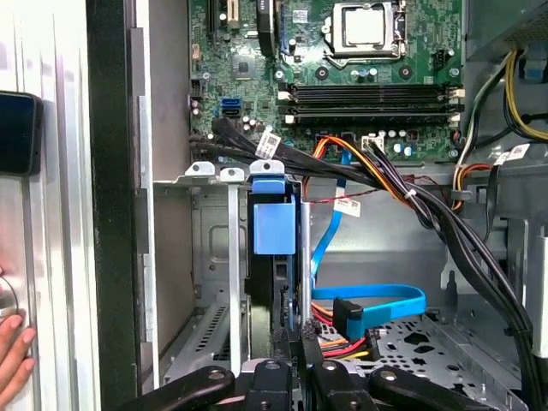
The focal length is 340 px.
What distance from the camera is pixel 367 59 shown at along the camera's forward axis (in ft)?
0.99

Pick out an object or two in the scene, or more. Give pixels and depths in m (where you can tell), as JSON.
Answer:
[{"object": "flat blue data cable", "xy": [397, 308]}, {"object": "motherboard", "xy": [342, 95], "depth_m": 0.298}, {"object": "disk", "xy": [274, 226], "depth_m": 0.173}]

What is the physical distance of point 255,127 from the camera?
30.5cm

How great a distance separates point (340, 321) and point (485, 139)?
0.25 metres

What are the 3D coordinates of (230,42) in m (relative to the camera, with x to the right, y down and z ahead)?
(-0.038, -0.152, 0.305)

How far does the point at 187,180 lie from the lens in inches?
7.29

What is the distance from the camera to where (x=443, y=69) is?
301mm

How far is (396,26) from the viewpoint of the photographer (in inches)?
11.75

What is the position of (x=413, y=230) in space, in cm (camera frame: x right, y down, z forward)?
(13.7, 2.0, 32.9)

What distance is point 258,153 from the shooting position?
24.7 centimetres

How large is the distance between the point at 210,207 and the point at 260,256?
0.16m

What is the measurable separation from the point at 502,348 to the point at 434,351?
0.05 m

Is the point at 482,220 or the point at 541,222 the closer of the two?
the point at 541,222

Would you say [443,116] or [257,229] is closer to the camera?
[257,229]

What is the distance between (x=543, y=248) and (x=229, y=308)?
0.23 m

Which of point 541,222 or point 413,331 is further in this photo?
point 413,331

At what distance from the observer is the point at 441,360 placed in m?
0.24

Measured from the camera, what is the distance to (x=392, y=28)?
0.978 ft
